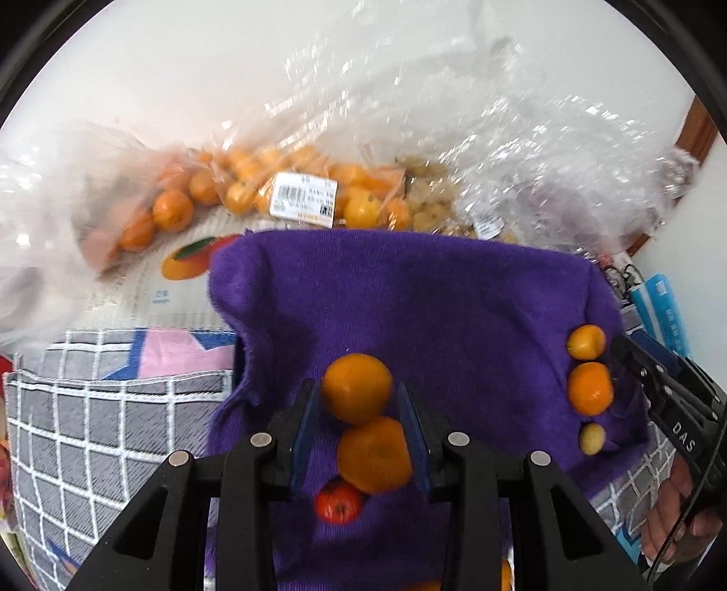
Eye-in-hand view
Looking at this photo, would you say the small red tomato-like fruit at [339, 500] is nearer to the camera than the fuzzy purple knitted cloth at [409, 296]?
Yes.
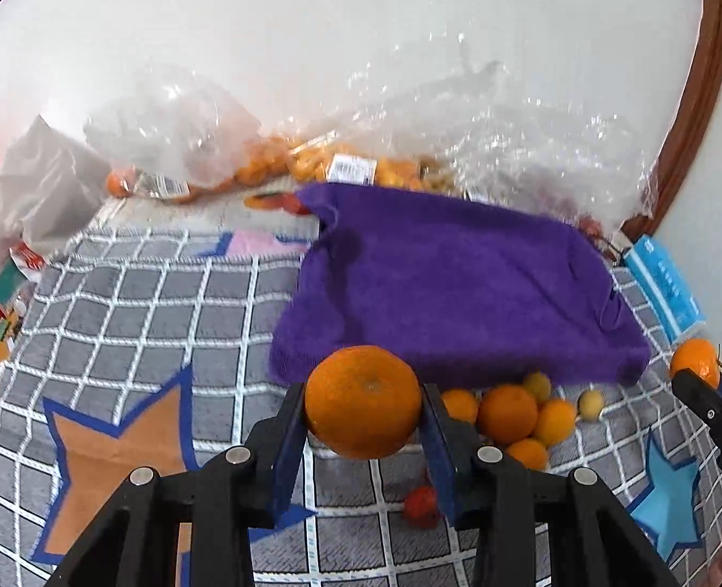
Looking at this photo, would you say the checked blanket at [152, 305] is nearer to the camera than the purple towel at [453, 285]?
Yes.
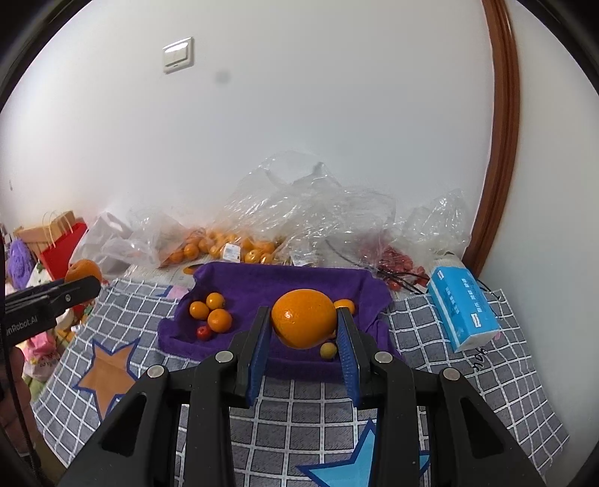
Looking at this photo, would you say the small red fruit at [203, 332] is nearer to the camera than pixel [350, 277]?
Yes.
